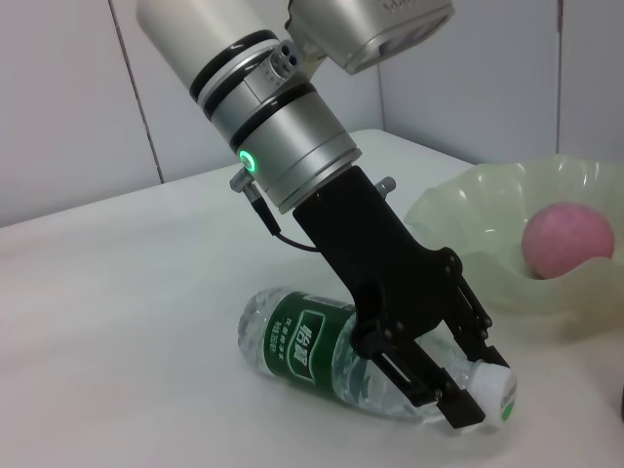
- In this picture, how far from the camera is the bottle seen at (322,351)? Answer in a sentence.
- Seen from the camera, the bottle seen at (322,351) lies at a depth of 366 mm.
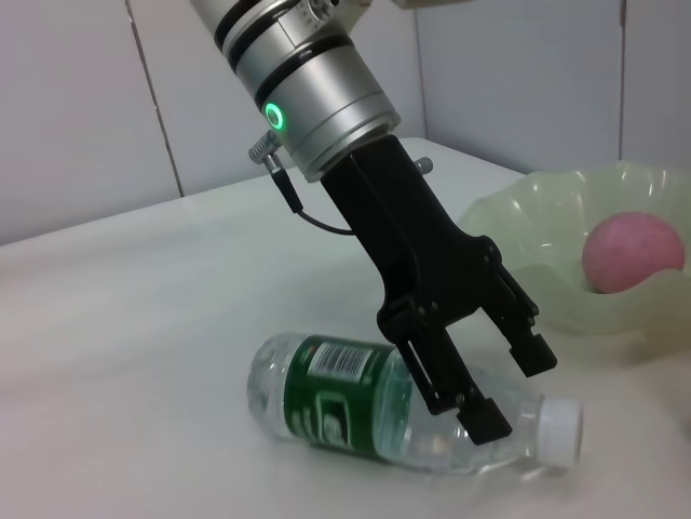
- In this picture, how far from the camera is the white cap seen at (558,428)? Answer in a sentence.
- Seen from the camera, the white cap seen at (558,428) lies at a depth of 325 mm.
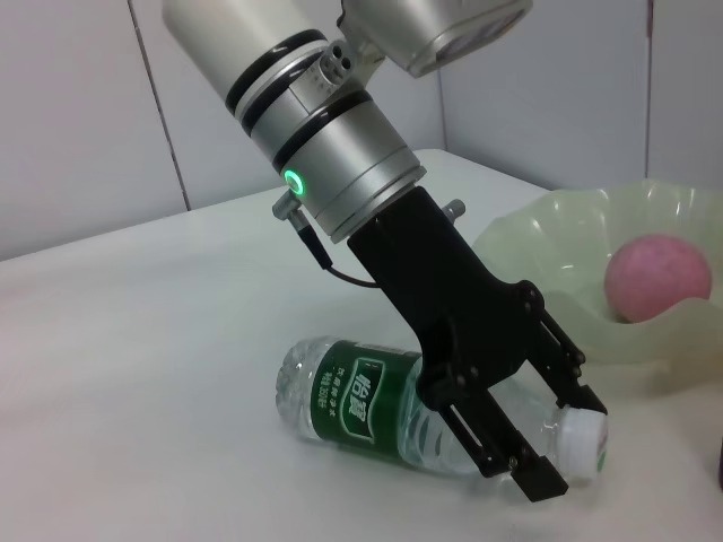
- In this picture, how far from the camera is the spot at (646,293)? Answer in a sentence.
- Seen from the camera, the spot at (646,293) lies at a depth of 440 mm.
